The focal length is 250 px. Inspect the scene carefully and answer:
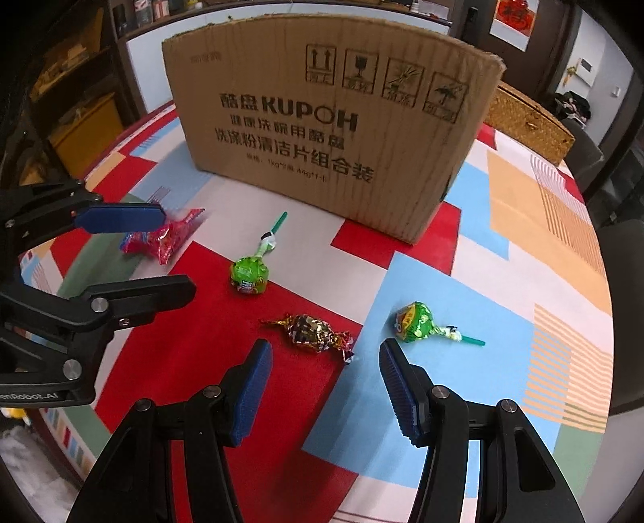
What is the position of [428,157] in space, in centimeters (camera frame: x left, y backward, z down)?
(-5.5, -11.4, -6.5)

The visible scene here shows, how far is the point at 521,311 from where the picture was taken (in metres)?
0.167

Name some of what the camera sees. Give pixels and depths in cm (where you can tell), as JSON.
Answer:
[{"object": "woven basket", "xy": [527, 120]}, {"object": "candy", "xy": [311, 330], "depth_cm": 14.0}, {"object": "bench", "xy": [522, 257], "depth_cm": 19.4}, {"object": "pink crinkled packet", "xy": [163, 241], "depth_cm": 15.6}]

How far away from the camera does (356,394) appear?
0.138m

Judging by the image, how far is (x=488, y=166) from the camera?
0.856ft

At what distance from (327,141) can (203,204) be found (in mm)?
133

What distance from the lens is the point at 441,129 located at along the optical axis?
97mm

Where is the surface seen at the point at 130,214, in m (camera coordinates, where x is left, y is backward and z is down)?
(0.113, -0.108, -0.037)

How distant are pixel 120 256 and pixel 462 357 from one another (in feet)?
0.981

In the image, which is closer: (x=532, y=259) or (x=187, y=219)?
(x=187, y=219)

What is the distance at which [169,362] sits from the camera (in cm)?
13.9

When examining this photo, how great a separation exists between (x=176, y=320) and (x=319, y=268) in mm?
112

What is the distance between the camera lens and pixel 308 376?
14.2cm

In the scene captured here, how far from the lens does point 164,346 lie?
143mm

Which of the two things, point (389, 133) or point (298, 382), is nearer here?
point (389, 133)

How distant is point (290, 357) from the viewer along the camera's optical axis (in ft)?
0.483

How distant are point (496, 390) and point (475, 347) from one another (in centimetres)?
3.9

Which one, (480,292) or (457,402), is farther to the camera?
(480,292)
